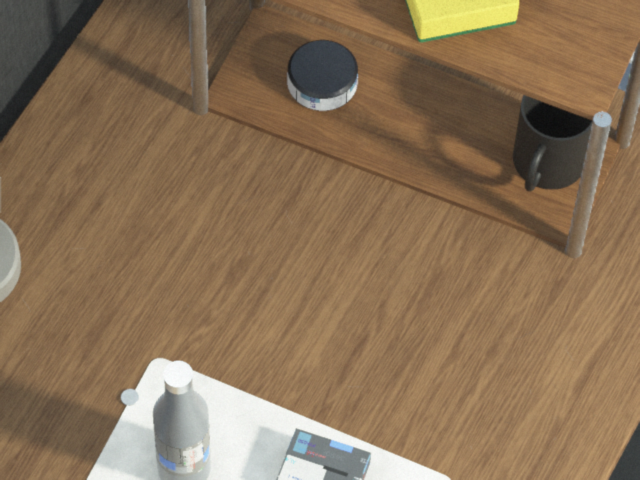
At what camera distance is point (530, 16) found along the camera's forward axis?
9.011ft

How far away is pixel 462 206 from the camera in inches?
116.31

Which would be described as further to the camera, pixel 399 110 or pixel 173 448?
pixel 399 110

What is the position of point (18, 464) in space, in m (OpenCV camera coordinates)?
(-0.336, 0.250, 2.783)

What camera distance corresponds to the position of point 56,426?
2807 millimetres

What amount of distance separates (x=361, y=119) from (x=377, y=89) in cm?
4.8

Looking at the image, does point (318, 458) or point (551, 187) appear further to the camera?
point (551, 187)

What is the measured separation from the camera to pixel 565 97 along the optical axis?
2.69 m

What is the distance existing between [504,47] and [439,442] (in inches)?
17.73

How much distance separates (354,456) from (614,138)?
1.758 ft

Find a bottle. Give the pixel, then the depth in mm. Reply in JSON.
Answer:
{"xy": [181, 427], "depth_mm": 2639}

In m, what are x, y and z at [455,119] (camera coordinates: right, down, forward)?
(0.163, -0.145, 3.010)

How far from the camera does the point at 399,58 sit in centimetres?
305.2

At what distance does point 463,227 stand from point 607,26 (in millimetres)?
334

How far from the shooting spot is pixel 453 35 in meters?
2.73

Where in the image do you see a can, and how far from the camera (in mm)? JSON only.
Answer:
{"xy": [322, 75], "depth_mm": 2995}

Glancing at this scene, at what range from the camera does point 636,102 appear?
291.6 centimetres

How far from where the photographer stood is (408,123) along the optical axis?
9.861ft

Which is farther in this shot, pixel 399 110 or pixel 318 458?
pixel 399 110
